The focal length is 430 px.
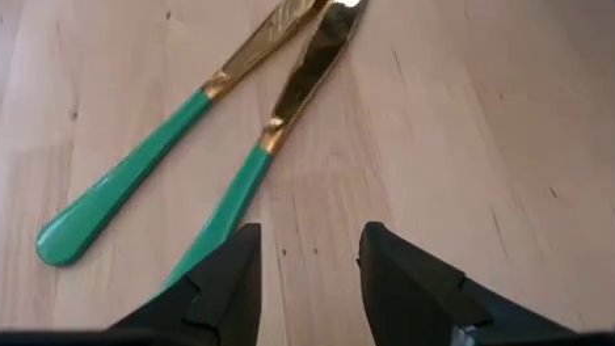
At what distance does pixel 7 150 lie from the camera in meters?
0.205

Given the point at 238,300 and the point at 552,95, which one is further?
the point at 552,95

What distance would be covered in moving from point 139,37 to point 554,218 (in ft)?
0.704

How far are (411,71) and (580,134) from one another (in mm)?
72

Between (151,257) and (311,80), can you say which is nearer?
(151,257)

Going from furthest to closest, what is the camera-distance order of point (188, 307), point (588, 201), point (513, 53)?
point (513, 53) → point (588, 201) → point (188, 307)

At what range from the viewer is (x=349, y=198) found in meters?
0.176

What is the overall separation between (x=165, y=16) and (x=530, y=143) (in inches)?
7.60

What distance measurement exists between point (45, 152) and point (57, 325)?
86 mm

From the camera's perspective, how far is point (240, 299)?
0.233ft

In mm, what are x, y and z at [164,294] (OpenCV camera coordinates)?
(-23, 19, 66)

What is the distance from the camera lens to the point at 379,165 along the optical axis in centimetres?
18.1

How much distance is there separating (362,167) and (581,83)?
0.325 feet

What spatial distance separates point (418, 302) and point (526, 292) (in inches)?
3.98

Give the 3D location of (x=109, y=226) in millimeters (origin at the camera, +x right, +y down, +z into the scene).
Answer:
(-87, 23, 181)

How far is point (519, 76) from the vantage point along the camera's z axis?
0.192 metres

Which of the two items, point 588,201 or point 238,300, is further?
point 588,201

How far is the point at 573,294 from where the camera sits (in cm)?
15.3

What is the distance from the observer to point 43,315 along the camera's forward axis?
0.546 feet

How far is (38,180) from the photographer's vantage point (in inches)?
7.67

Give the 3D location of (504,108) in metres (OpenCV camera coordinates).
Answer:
(0.083, -0.028, 0.187)

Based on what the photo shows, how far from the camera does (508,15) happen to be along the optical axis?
8.17 inches

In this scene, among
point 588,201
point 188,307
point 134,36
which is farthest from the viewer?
point 134,36
